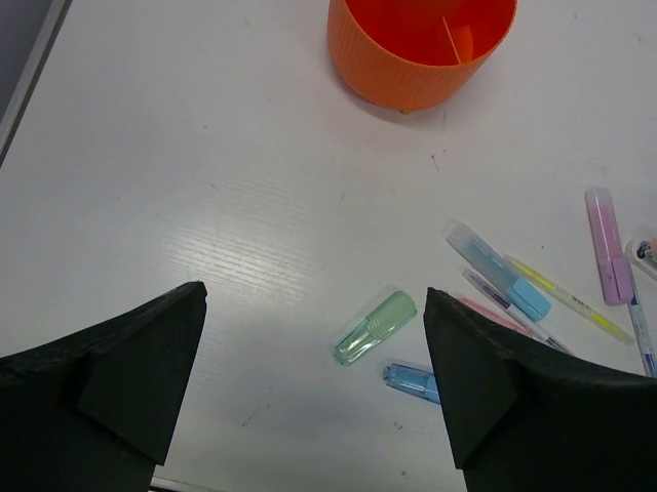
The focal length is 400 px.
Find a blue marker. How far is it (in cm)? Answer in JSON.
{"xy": [414, 381], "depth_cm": 35.1}
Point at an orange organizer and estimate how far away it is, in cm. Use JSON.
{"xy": [384, 60], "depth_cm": 31.0}
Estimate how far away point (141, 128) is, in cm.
36.1
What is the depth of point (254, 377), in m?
0.344
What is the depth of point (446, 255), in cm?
38.3
